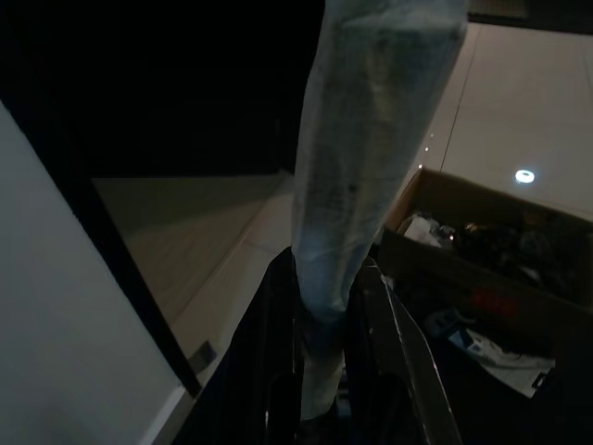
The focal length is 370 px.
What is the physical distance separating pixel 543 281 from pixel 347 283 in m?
0.943

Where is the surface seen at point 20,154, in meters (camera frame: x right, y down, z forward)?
(-0.243, -0.061, 0.318)

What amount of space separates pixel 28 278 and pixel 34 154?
12.5cm

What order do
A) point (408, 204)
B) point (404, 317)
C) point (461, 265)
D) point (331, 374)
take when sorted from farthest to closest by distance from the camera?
point (408, 204) → point (461, 265) → point (331, 374) → point (404, 317)

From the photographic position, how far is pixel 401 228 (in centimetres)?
100.3

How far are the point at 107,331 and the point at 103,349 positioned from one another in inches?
1.06

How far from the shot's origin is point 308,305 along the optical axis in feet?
0.241

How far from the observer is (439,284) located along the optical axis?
87.4 centimetres

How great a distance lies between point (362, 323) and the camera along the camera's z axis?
70mm

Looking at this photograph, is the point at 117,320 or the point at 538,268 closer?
the point at 117,320

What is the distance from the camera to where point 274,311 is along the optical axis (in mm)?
67

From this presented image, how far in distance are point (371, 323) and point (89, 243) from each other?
42.9cm

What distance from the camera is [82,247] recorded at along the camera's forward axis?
0.410 m

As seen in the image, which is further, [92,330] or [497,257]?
[497,257]

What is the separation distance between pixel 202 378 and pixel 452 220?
784mm

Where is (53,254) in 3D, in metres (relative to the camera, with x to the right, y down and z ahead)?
(-0.255, 0.031, 0.379)

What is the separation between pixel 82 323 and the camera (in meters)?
0.444

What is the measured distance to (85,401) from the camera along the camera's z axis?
1.595 ft

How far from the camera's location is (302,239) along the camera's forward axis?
6.4 cm

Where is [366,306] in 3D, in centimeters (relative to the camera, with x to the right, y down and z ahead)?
(1.3, 1.6, 7.1)

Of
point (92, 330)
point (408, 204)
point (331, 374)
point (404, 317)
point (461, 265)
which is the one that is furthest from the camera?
point (408, 204)

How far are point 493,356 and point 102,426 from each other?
2.485ft

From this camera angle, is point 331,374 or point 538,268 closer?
point 331,374
